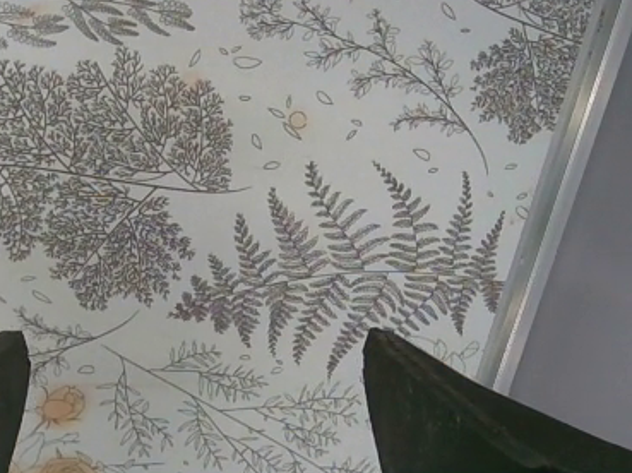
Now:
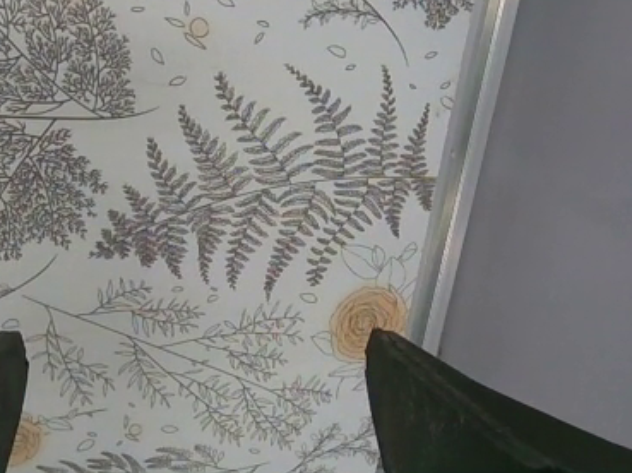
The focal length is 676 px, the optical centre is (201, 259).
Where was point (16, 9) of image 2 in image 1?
[137, 87]
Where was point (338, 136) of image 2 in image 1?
[414, 232]
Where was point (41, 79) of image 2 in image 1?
[150, 150]
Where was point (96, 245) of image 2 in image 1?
[176, 307]
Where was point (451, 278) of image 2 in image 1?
[509, 381]
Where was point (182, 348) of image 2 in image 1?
[241, 415]
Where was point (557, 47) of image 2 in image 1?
out of view
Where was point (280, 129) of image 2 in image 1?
[360, 219]
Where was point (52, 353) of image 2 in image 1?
[119, 403]
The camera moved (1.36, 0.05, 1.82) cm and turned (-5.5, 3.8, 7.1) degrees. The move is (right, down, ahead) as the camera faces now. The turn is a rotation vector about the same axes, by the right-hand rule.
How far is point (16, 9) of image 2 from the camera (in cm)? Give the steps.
Match in image 1: (137, 87)
Lens distortion: small
With the camera's turn undone = (137, 87) rotated by (5.5, -3.8, -7.1) degrees = (63, 27)
Parallax in x = 63 - 16 = 47 px
Pixels from centre = 63 - 201 = -138 px
Depth = (focal length * move right - pixels from centre * move ahead) / parallax = (676 * 1.36 - (-138) * 1.82) / 47 = (919.36 - (-251.16)) / 47 = 1170.52 / 47 = 24.9 cm
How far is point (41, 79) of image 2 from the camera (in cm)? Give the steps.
Match in image 1: (150, 150)
Lens distortion: small
With the camera's turn undone = (150, 150) rotated by (5.5, -3.8, -7.1) degrees = (86, 91)
Parallax in x = 86 - 41 = 45 px
Pixels from centre = 86 - 201 = -115 px
Depth = (focal length * move right - pixels from centre * move ahead) / parallax = (676 * 1.36 - (-115) * 1.82) / 45 = (919.36 - (-209.3)) / 45 = 1128.66 / 45 = 25.1 cm
